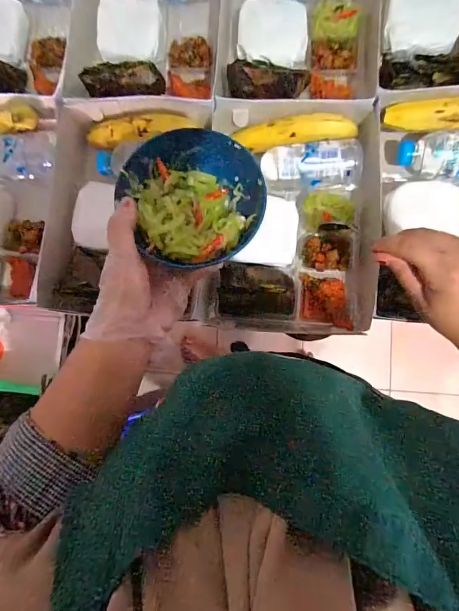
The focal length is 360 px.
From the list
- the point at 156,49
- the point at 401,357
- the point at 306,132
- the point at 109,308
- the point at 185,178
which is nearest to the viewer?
the point at 109,308

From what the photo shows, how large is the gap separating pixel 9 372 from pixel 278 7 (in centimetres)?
95.1

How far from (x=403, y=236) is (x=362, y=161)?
0.642 ft

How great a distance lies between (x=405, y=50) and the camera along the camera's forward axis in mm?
452

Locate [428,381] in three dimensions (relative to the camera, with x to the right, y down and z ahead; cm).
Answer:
(63.1, 23.7, 113.8)

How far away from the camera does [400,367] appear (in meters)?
1.20

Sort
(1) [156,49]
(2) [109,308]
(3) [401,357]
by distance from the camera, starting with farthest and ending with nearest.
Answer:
1. (3) [401,357]
2. (1) [156,49]
3. (2) [109,308]

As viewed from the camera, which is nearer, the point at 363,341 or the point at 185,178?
the point at 185,178

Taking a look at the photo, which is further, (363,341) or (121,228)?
(363,341)

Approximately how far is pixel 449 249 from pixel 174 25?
51.5 centimetres

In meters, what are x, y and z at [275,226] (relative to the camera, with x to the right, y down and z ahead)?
(0.099, -0.171, 0.770)

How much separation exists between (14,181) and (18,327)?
440mm

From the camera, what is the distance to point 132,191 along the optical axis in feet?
1.17

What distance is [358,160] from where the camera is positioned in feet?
1.52

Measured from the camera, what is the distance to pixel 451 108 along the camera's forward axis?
418mm

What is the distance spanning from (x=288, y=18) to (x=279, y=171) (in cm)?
20.5

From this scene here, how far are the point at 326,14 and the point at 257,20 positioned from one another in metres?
0.10

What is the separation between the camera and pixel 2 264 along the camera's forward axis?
533 mm

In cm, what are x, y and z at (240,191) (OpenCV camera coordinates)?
(1.2, -11.8, 37.1)

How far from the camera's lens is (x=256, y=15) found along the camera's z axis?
0.48m

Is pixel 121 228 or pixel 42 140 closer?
pixel 121 228

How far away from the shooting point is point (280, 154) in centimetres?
49.5

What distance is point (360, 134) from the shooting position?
45.6 centimetres
